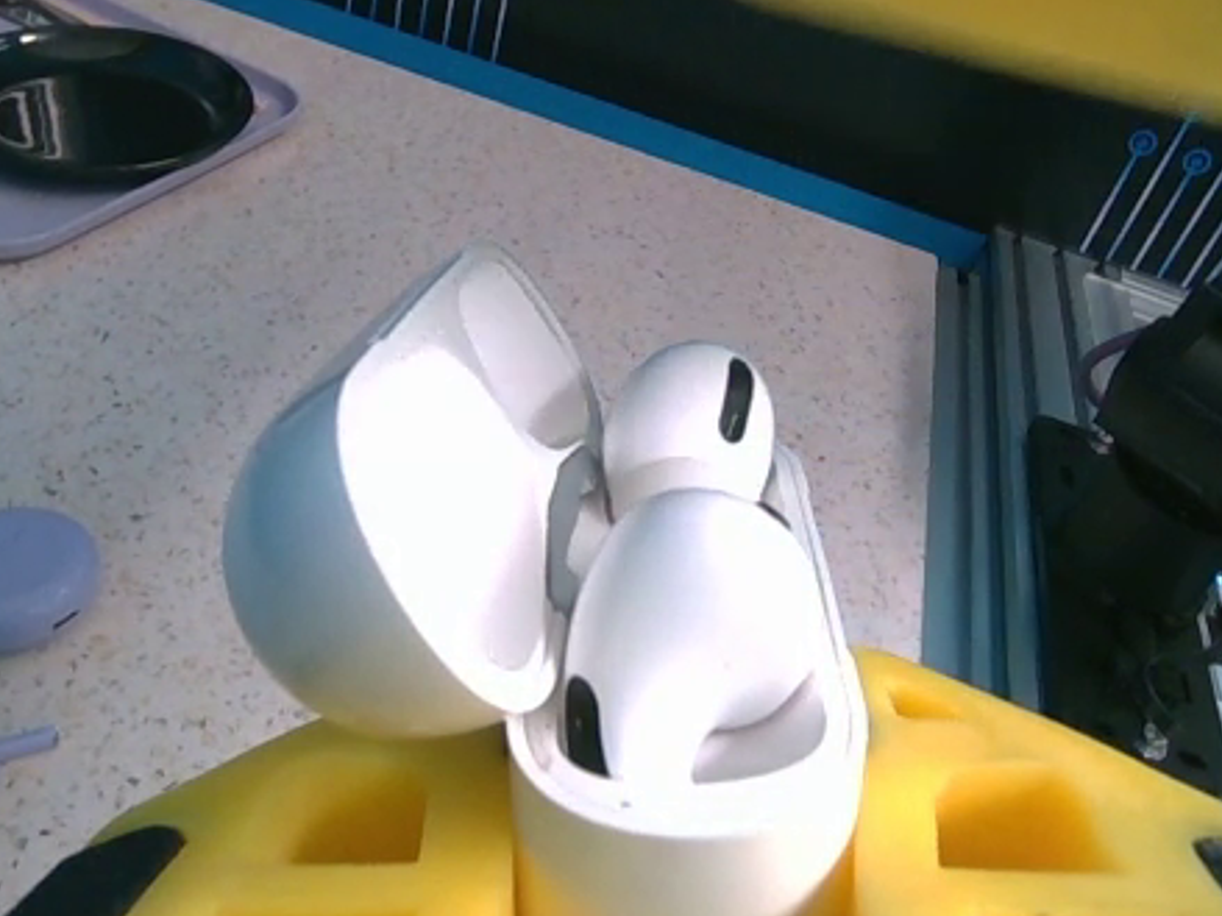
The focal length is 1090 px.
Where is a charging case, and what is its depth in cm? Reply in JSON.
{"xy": [418, 510], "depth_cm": 5.8}
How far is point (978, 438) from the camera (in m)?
0.55
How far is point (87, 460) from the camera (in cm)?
39.5
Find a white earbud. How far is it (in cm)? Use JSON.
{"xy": [697, 627], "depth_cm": 6.3}
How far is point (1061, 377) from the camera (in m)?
0.61
